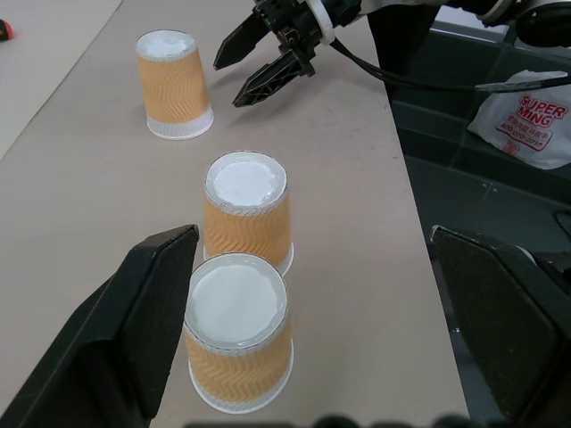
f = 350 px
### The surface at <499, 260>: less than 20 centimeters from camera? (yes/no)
Yes.

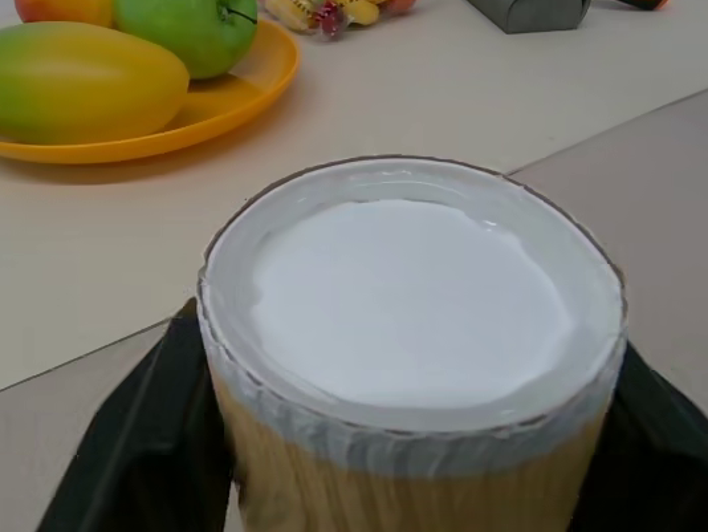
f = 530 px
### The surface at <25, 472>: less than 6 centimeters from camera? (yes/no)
No.

